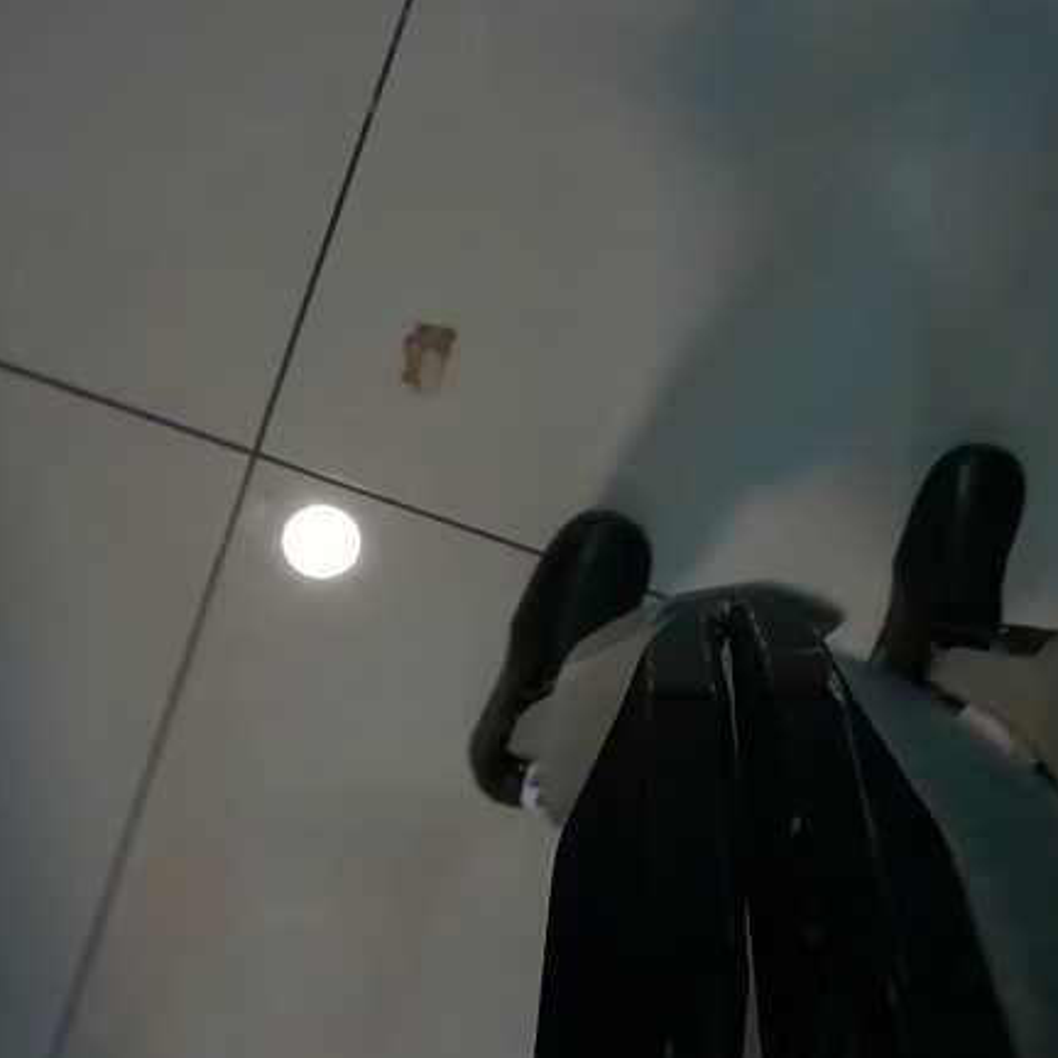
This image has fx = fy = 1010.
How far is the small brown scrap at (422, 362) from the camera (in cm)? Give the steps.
Real span ~ 4.2 cm
Edge pixels: (413, 390), (435, 323)
Apparent span = sqrt((435 - 413)**2 + (390 - 323)**2) = 71 px
Depth = focal length * real span / apparent span = 1010 * 4.2 / 71 = 59.7 cm
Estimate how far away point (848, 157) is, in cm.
60.6
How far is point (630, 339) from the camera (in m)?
0.61
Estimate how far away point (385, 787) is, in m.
0.64
